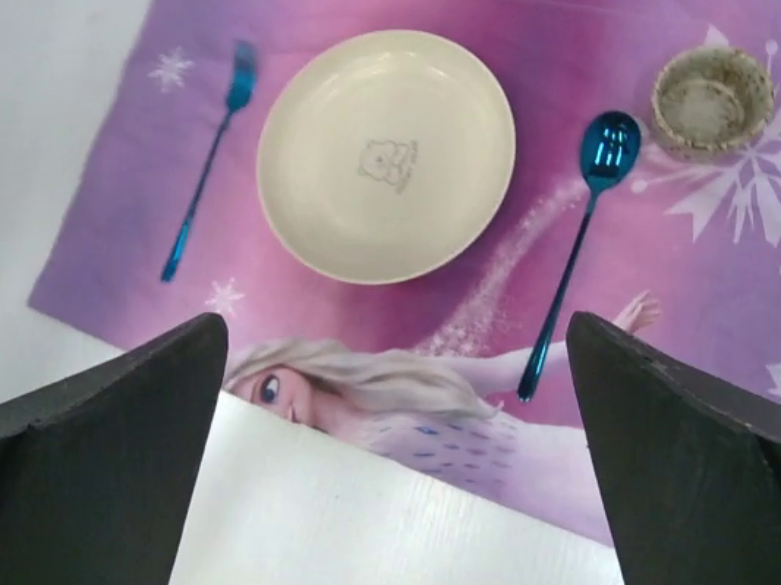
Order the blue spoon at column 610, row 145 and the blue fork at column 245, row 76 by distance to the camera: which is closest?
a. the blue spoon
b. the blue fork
a
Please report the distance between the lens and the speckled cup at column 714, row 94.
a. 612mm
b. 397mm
b
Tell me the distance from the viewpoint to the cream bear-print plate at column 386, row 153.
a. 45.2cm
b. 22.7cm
a
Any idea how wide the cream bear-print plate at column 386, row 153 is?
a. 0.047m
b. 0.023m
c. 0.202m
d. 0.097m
c
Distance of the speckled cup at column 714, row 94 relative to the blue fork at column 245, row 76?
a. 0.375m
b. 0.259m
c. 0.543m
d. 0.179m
a
